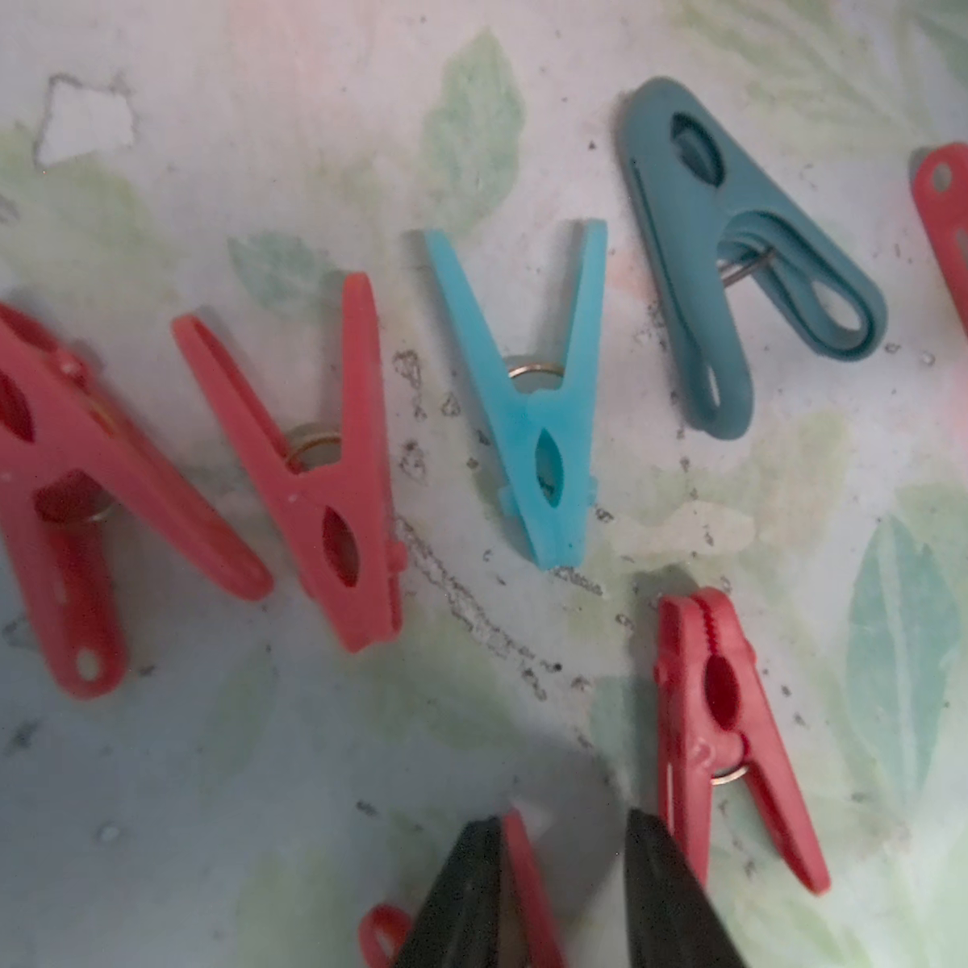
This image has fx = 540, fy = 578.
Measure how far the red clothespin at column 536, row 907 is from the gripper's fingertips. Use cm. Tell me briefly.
1.5 cm away.
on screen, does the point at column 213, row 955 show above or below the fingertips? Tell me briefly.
The point at column 213, row 955 appears below the fingertips in the picture.
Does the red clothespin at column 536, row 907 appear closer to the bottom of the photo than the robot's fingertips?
Yes.
